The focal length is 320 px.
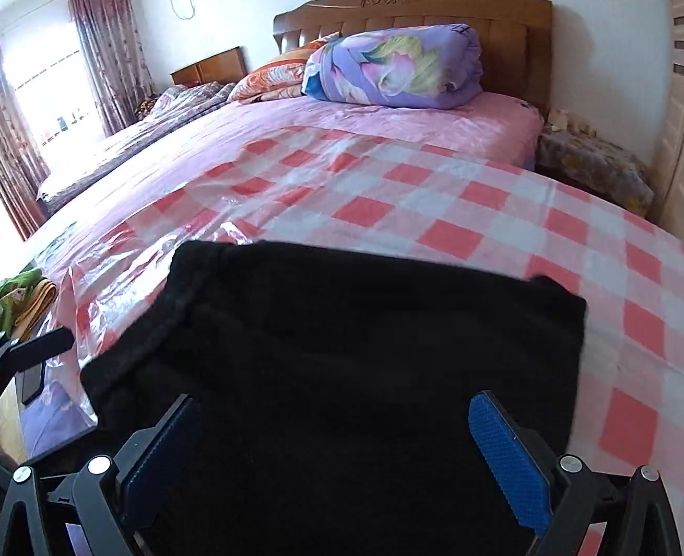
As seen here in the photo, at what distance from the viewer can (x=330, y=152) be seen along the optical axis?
54.5cm

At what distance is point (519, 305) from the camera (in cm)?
18.7

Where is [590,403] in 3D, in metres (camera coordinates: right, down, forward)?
(0.185, 0.087, 0.173)

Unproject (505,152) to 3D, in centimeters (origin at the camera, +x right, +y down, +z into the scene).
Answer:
(47.0, -37.0, 80.0)

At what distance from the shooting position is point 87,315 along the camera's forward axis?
13.41 inches

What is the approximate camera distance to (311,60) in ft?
3.903

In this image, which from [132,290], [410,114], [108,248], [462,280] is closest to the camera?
[462,280]

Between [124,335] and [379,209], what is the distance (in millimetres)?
299

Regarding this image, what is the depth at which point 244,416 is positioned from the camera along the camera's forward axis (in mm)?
159

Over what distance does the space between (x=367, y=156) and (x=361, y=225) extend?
0.195 m

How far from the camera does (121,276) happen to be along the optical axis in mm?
381

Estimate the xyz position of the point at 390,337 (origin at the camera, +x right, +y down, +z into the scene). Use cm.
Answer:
(2.9, 3.5, 18.6)

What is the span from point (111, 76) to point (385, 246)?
14.281 feet

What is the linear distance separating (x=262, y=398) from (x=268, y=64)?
6.004ft

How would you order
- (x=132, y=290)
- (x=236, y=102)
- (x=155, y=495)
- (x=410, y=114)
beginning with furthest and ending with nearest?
(x=236, y=102)
(x=410, y=114)
(x=132, y=290)
(x=155, y=495)

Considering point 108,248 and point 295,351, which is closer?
point 295,351

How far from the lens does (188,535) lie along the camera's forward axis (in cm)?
10.4

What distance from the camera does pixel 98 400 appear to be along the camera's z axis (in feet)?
0.499

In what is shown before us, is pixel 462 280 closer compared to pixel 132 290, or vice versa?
pixel 462 280

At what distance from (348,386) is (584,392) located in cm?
18.2

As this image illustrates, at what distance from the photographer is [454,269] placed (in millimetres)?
215

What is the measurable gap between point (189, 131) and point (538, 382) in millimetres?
1639

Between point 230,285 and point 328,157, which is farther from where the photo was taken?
point 328,157
